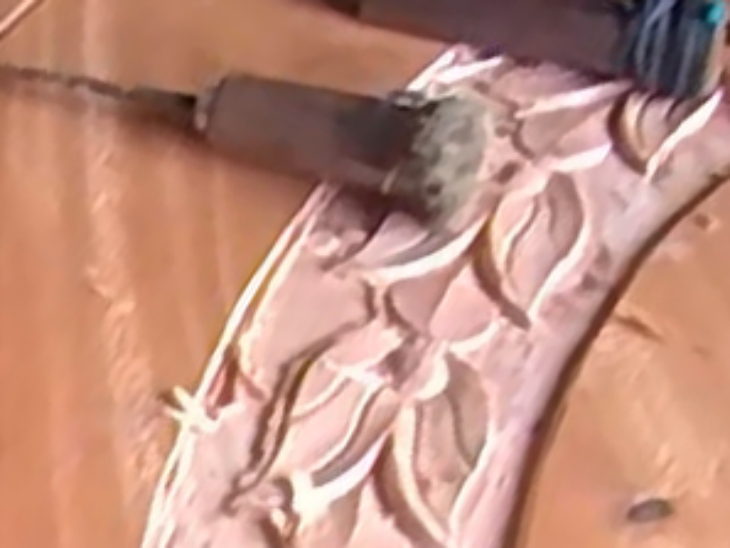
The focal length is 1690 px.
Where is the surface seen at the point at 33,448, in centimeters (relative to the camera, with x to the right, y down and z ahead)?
(-8.8, 4.6, 44.4)

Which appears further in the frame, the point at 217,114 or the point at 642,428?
the point at 217,114

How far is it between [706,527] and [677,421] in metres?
0.035

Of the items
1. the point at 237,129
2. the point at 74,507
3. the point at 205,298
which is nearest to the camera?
the point at 74,507

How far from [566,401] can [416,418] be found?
4.2 centimetres

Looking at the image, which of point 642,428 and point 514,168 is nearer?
point 642,428

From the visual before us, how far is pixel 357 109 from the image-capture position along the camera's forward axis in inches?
20.18

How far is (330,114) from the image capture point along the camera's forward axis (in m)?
0.518

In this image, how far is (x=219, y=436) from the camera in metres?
0.459

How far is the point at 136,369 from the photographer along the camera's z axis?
46.8 centimetres

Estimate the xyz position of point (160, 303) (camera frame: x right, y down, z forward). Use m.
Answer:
(-0.059, 0.009, 0.486)

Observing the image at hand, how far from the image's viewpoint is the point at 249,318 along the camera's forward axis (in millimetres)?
489

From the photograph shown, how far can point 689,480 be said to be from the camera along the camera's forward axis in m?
0.459

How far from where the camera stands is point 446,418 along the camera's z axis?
46.8 cm

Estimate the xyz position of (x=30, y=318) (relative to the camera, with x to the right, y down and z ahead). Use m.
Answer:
(-0.096, 0.013, 0.479)

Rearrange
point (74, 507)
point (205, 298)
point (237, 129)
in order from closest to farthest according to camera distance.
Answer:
point (74, 507)
point (205, 298)
point (237, 129)

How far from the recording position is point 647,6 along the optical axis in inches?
22.40

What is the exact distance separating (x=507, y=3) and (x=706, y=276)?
0.415ft

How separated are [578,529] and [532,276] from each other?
0.096 m

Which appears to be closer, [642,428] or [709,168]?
[642,428]

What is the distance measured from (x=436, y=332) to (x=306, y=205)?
57 mm

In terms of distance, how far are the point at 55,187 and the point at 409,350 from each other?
0.123 m

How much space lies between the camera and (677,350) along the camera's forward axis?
1.620 ft
